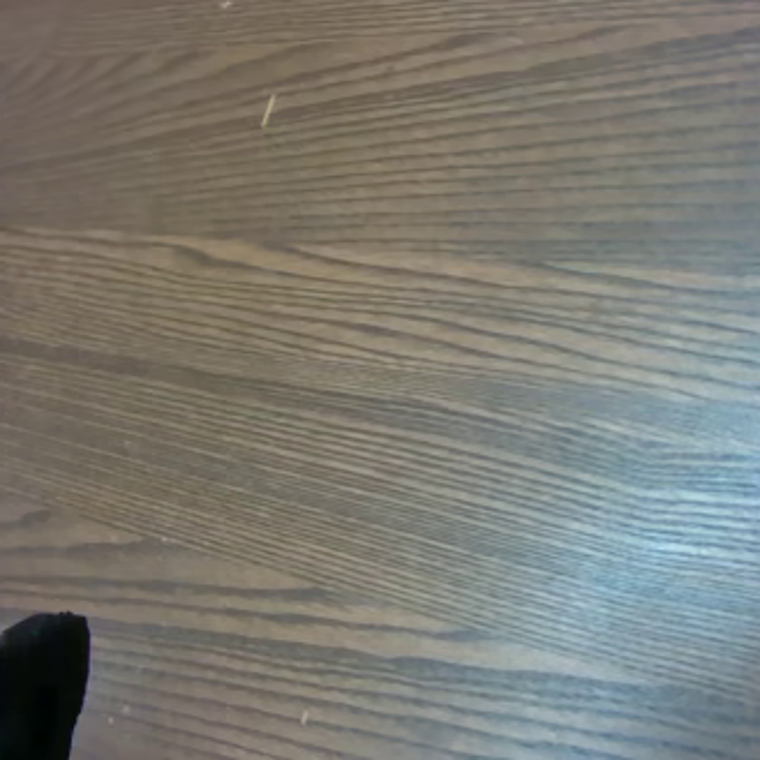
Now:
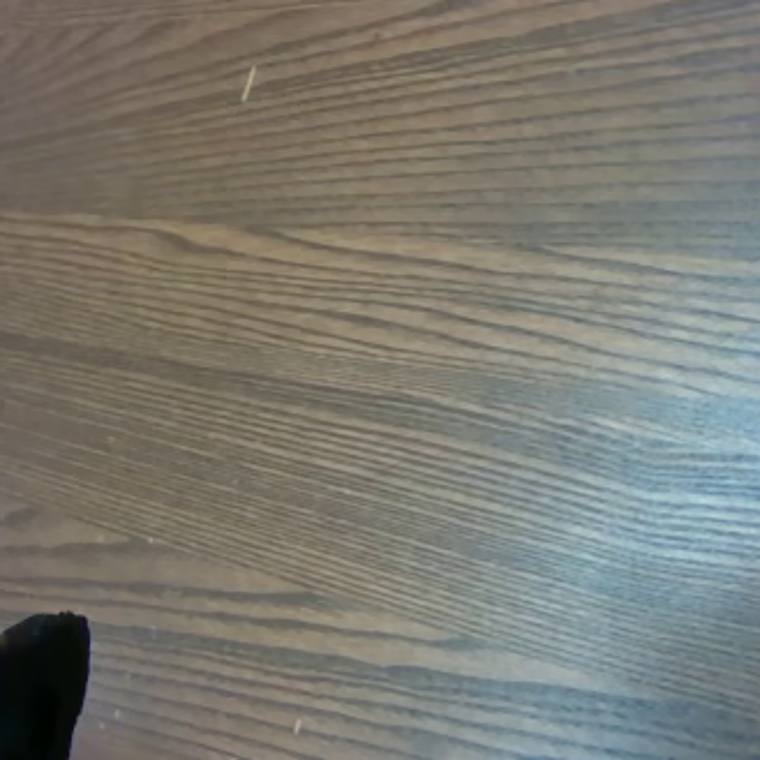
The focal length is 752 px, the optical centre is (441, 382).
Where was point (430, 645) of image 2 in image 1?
[435, 637]
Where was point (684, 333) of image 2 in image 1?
[677, 342]
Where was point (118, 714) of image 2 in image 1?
[127, 709]
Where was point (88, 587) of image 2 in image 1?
[101, 586]
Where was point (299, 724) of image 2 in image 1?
[306, 715]
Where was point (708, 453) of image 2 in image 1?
[698, 453]
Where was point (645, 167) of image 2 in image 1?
[640, 190]
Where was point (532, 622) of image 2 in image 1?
[533, 613]
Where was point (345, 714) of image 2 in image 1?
[351, 705]
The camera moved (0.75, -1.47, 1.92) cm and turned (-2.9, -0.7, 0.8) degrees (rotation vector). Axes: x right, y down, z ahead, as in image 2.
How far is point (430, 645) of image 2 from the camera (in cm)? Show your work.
Match in image 1: (435, 637)
Lens distortion: small
Without the rotation = (435, 637) rotated by (2.9, 0.7, -0.8) degrees = (447, 595)
Parallax in y = 595 - 645 = -50 px
Pixels from centre = 595 - 382 = 213 px
Depth = (focal length × move down - pixels from centre × move ahead) / parallax = (752 × (-1.47) - 213 × 1.92) / (-50) = (-1105.44 - 408.96) / (-50) = -1514.4 / (-50) = 30.3 cm
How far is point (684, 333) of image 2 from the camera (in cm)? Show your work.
Match in image 1: (677, 342)
Lens distortion: small
Without the rotation = (677, 342) rotated by (2.9, 0.7, -0.8) degrees = (687, 300)
Parallax in y = 300 - 333 = -33 px
Pixels from centre = 300 - 382 = -82 px
Depth = (focal length × move down - pixels from centre × move ahead) / parallax = (752 × (-1.47) - (-82) × 1.92) / (-33) = (-1105.44 - (-157.44)) / (-33) = -948 / (-33) = 28.7 cm
